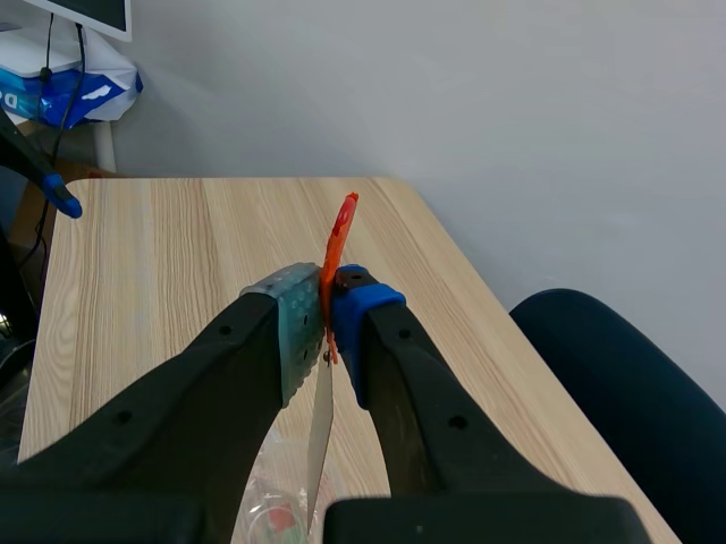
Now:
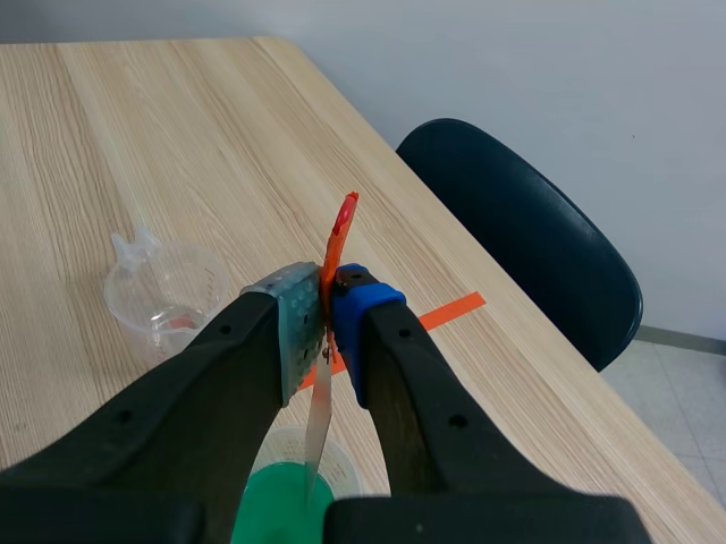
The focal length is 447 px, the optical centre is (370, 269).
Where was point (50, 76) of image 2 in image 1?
[192, 209]
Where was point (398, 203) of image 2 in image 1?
[512, 380]
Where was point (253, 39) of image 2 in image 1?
[373, 179]
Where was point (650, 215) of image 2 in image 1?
out of view
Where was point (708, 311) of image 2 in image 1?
out of view
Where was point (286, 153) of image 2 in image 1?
hidden
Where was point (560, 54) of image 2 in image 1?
[690, 222]
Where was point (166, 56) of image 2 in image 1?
[293, 193]
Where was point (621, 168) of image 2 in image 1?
out of view
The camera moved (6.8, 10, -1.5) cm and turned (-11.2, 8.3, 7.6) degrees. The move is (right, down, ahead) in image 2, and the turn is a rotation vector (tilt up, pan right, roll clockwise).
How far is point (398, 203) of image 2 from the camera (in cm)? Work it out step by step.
Same point in image 1: (512, 380)
Lens distortion: small
Corrected for the turn = (512, 380) rotated by (11.2, -8.3, -7.6) degrees = (448, 274)
Parallax in y = 274 − 203 = 71 px
Pixels from centre = 274 − 269 = 5 px
Depth = (focal length × move down − pixels from centre × move ahead) ÷ parallax = (447 × 10 − 5 × (-1.5)) ÷ 71 = (4470 − (-7.5)) ÷ 71 = 4477.5 ÷ 71 = 63.1 cm
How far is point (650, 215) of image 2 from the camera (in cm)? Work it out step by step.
Same point in image 1: out of view, so can't triangulate
Depth ≈ 112.5 cm
